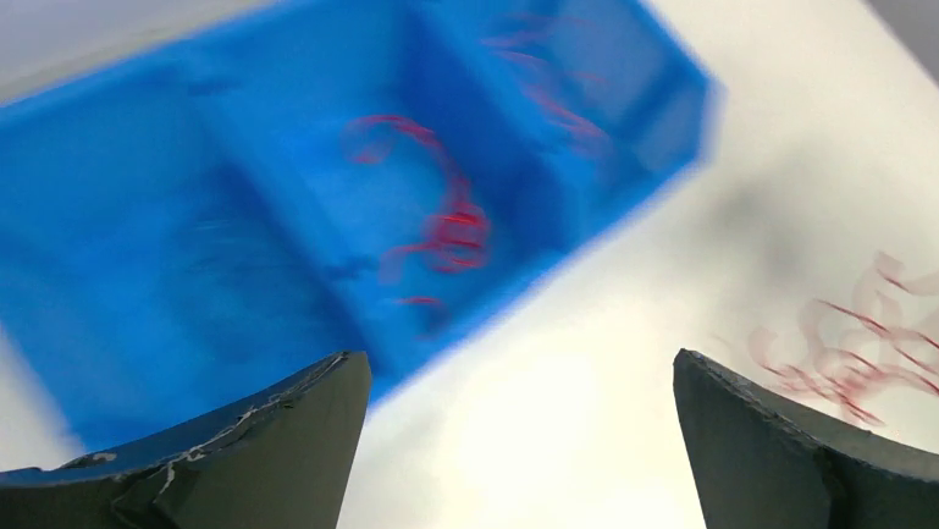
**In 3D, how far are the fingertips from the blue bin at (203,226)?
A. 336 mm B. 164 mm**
A.

